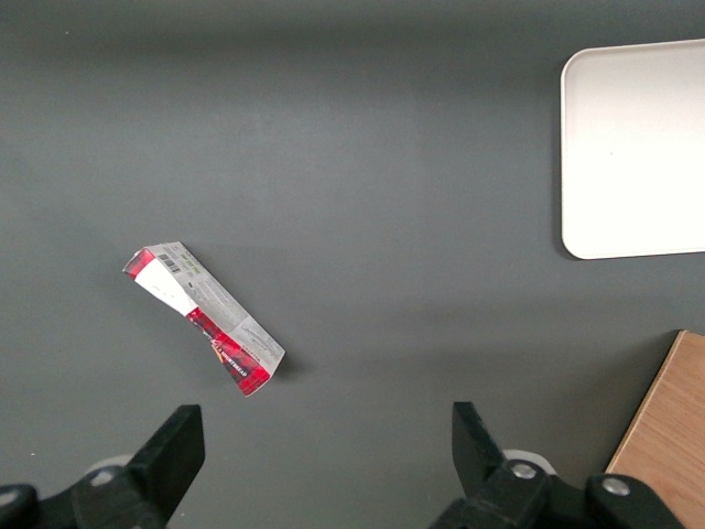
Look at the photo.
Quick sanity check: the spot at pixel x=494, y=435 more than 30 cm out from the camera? yes
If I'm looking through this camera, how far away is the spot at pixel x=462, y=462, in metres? approximately 0.132 m
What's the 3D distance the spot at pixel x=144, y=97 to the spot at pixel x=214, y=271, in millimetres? approximately 246 mm
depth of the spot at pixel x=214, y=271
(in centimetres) approximately 59.3 cm
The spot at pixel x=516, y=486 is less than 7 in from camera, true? yes
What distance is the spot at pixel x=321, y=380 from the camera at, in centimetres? approximately 61.1 cm
